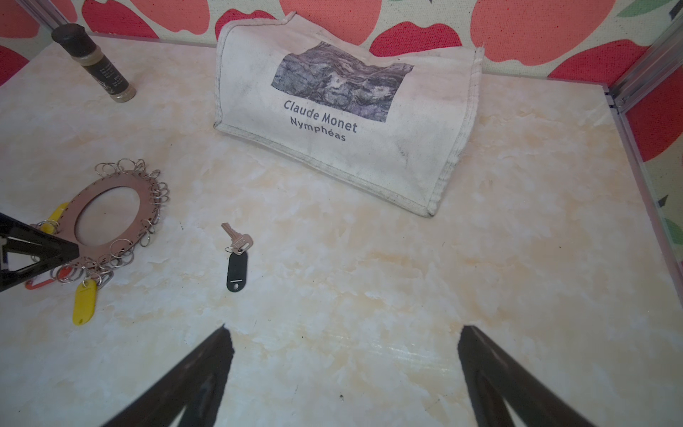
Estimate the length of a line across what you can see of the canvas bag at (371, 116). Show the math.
Physical span ~ 35.2 cm
Edges: (215, 87), (469, 135)
Span in the image = sqrt((469 - 215)**2 + (135 - 87)**2) = 258 px
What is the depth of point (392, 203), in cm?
32.4
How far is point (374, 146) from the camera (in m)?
0.30
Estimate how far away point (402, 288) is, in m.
0.28
